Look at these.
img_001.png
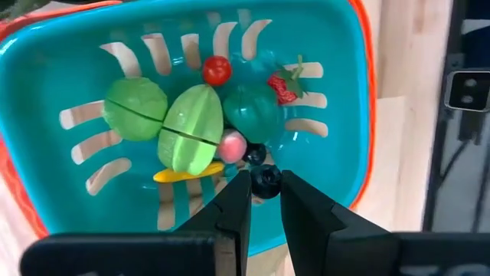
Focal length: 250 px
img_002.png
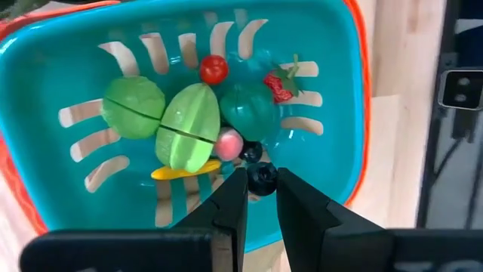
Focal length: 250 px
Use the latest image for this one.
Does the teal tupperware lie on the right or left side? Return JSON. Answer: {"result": "left"}
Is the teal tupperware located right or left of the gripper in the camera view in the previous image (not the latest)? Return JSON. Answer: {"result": "left"}
